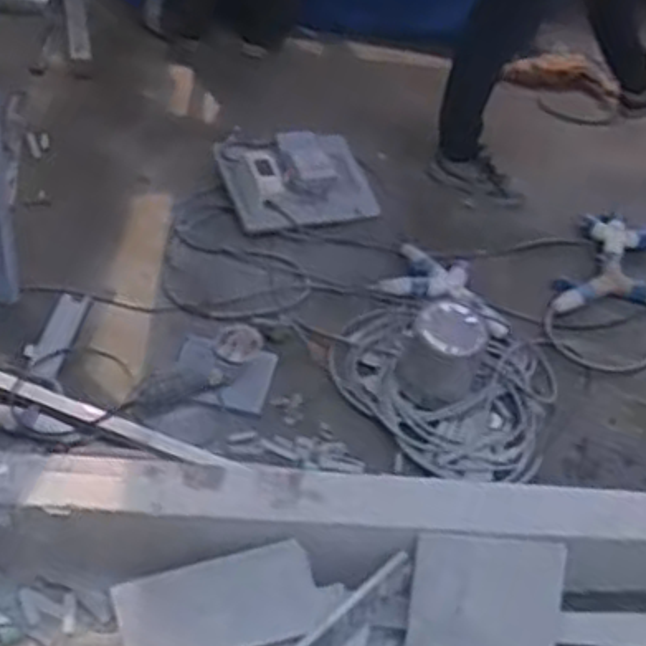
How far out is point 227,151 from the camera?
2640mm

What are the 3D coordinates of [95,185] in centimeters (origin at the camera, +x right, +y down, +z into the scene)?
(-58.8, -35.4, 261.3)

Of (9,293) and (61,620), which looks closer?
(61,620)

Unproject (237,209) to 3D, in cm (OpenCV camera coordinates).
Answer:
(-21.8, -29.1, 256.9)

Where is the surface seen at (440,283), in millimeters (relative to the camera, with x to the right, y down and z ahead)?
(289, -98, 2468)

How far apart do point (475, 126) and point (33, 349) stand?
1.338 m

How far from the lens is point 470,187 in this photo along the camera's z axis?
9.229 ft

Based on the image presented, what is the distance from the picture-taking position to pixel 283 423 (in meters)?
2.133

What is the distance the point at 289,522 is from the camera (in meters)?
1.777

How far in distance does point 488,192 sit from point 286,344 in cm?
87.9

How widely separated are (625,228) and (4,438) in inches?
66.41

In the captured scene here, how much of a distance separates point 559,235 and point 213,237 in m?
0.940

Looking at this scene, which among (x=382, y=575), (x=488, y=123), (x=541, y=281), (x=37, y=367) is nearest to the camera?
(x=382, y=575)

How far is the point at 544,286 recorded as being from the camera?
2.538 meters

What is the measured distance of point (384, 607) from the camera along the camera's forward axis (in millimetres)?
1756

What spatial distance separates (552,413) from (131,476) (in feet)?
3.190

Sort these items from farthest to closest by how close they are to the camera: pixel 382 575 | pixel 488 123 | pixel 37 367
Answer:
pixel 488 123 → pixel 37 367 → pixel 382 575

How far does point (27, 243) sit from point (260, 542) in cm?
101.5

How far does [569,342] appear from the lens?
2.408 m

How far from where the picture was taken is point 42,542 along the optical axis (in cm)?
175.9

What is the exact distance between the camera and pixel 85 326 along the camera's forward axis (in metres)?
2.293

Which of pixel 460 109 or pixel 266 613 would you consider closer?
pixel 266 613

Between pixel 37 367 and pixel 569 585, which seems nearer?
pixel 569 585
